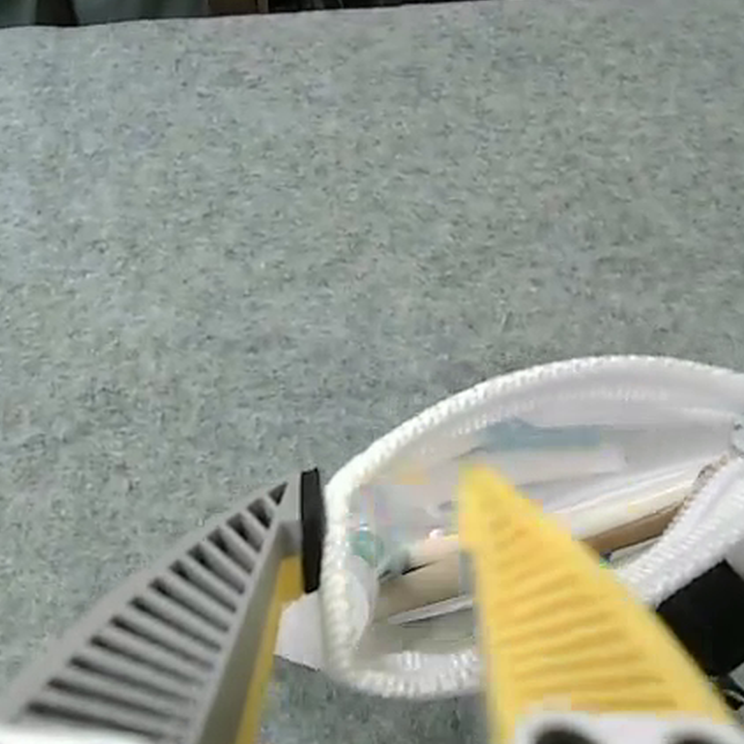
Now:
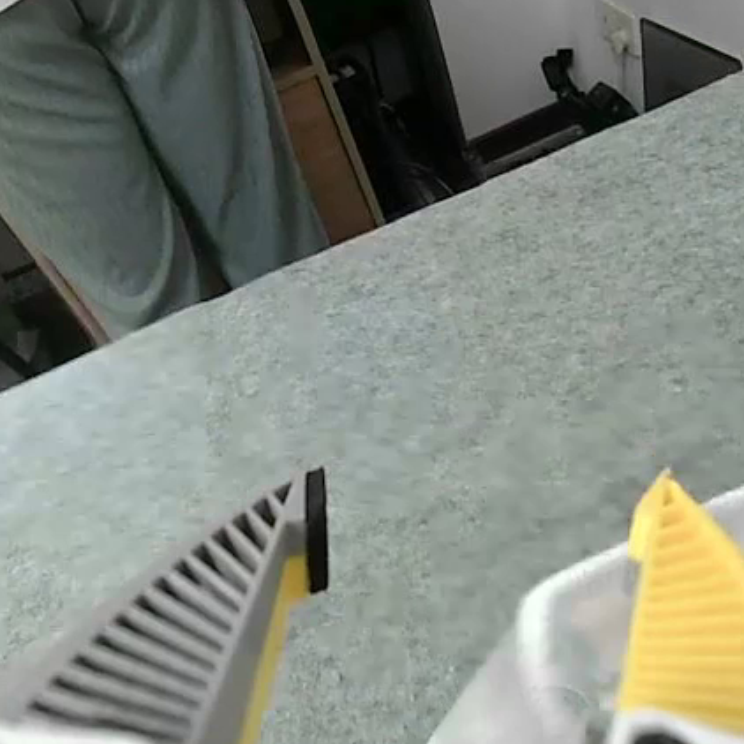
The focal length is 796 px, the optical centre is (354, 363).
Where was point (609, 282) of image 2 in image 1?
[498, 160]
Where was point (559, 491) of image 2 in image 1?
[396, 354]
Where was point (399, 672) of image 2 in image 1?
[192, 495]
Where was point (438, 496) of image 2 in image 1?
[274, 327]
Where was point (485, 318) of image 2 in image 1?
[367, 154]
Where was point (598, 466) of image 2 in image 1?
[439, 341]
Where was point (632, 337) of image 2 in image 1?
[504, 224]
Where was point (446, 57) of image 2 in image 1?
out of view
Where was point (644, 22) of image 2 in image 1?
out of view
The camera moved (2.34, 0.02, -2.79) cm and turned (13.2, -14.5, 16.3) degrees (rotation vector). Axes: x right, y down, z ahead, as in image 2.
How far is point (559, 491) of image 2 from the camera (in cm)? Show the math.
Match in image 1: (396, 354)
Lens distortion: small
Without the rotation = (396, 354) rotated by (-13.2, 14.5, -16.3) degrees = (629, 500)
Disparity in x = 629 - 559 = 70 px
Pixels from centre = 629 - 354 = 275 px
Depth = (focal length × move right - pixels from centre × move ahead) / disparity = (796 × 2.34 - 275 × (-2.79)) / 70 = (1862.64 - (-767.25)) / 70 = 2629.89 / 70 = 37.6 cm
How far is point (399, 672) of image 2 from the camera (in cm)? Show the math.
Match in image 1: (192, 495)
Lens distortion: small
Without the rotation = (192, 495) rotated by (-13.2, 14.5, -16.3) degrees = (463, 704)
Disparity in x = 463 - 399 = 64 px
Pixels from centre = 463 - 354 = 109 px
Depth = (focal length × move right - pixels from centre × move ahead) / disparity = (796 × 2.34 - 109 × (-2.79)) / 64 = (1862.64 - (-304.11)) / 64 = 2166.75 / 64 = 33.9 cm
